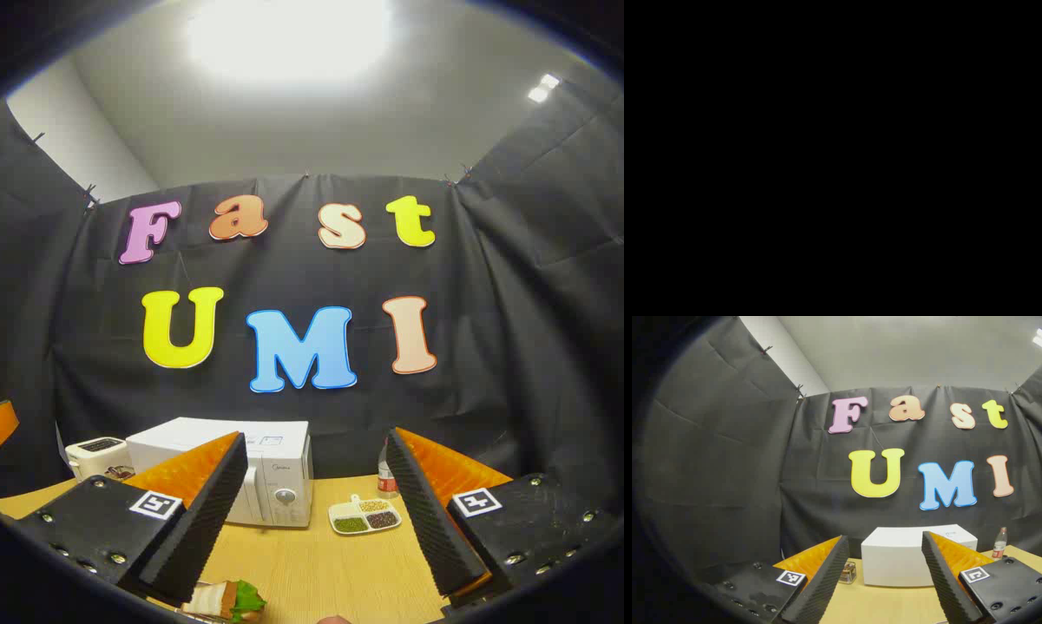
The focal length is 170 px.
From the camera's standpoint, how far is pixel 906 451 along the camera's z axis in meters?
0.95

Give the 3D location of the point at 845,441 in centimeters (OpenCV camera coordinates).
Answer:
(5.6, -22.5, 112.4)

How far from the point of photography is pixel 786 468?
1164 millimetres

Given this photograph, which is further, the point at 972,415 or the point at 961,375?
the point at 961,375

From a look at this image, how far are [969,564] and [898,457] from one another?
95.1 cm

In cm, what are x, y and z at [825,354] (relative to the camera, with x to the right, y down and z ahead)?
(-34.8, -206.4, 202.4)

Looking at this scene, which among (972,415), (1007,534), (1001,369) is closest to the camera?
(1007,534)

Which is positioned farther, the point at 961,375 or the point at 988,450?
the point at 961,375

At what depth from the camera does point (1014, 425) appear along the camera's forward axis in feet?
2.14

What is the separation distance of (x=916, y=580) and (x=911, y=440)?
919mm

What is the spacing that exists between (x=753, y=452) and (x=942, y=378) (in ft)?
9.24

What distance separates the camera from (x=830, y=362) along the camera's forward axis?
7.190 feet

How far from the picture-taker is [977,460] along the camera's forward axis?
754 millimetres

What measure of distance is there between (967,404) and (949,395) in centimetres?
17.6

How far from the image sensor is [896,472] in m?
0.93

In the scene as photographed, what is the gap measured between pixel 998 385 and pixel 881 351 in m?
2.14

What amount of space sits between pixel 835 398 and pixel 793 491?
918mm

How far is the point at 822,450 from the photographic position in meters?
1.16

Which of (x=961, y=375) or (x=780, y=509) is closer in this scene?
(x=780, y=509)

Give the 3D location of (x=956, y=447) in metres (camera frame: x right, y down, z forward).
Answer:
(0.761, -0.161, 0.827)

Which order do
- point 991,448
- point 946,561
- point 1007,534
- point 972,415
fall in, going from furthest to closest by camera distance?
1. point 972,415
2. point 991,448
3. point 1007,534
4. point 946,561

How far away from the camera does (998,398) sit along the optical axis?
2.455 feet

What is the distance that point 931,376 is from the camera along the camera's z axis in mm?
1875
